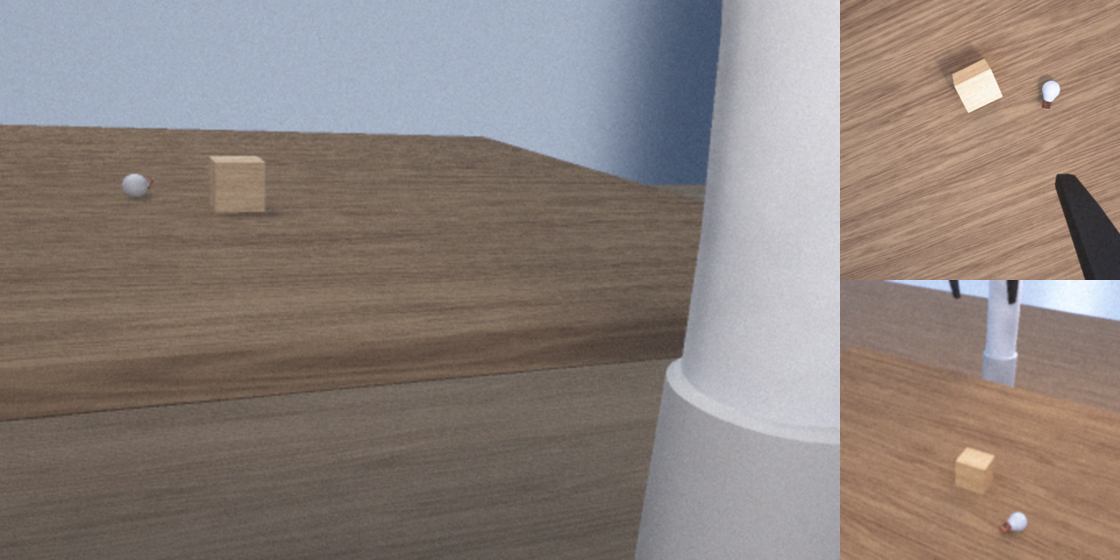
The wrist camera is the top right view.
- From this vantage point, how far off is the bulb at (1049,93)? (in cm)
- 35.0 centimetres.
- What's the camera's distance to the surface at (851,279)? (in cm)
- 50.2 centimetres.
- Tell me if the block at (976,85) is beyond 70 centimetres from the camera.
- Nope.
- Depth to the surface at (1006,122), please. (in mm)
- 386 millimetres.
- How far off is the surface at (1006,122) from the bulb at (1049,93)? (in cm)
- 7.1 centimetres.
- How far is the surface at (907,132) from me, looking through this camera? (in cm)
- 37.1 centimetres.
